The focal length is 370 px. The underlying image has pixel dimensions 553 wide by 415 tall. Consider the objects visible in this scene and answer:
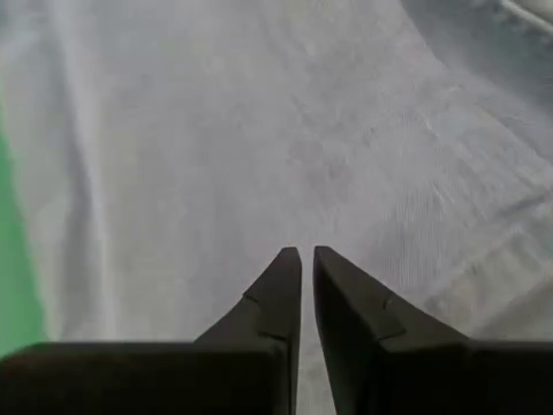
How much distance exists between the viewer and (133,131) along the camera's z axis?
201mm

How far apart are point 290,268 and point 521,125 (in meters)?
0.16

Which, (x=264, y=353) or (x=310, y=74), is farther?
(x=310, y=74)

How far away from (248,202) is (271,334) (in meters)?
0.13

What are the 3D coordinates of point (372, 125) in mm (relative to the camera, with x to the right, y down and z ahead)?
(49, -42, 192)

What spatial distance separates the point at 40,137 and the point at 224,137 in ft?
0.34

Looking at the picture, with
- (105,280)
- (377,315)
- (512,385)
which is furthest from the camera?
(105,280)

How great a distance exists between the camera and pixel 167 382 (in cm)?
3.4

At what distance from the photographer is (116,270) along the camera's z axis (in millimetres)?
186

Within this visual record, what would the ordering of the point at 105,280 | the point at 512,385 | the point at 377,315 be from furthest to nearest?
the point at 105,280, the point at 377,315, the point at 512,385

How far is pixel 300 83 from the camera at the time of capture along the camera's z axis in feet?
0.66

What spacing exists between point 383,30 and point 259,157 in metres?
0.10

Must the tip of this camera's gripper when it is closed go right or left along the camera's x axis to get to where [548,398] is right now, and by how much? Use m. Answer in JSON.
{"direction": "right", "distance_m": 0.018}

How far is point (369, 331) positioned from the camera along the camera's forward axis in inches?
2.50

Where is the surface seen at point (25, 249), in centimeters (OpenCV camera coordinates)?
(-13.1, 2.2, 19.2)

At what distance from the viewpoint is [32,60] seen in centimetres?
21.2

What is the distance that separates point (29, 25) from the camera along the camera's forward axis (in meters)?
0.22

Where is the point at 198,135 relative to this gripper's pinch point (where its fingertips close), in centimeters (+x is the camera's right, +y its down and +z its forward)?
(-4.9, -5.7, 8.9)

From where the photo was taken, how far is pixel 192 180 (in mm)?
193

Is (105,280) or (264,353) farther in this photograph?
(105,280)

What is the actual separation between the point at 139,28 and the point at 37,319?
0.17 metres

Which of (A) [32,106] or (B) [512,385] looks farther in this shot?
(A) [32,106]

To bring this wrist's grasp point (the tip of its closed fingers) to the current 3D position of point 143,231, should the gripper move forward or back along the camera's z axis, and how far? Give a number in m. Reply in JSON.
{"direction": "forward", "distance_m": 0.080}

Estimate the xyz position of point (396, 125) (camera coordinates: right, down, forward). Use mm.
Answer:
(61, -42, 190)

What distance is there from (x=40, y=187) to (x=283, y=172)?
0.429 ft

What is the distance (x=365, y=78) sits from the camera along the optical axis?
0.656 feet

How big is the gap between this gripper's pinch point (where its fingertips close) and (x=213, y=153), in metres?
0.11
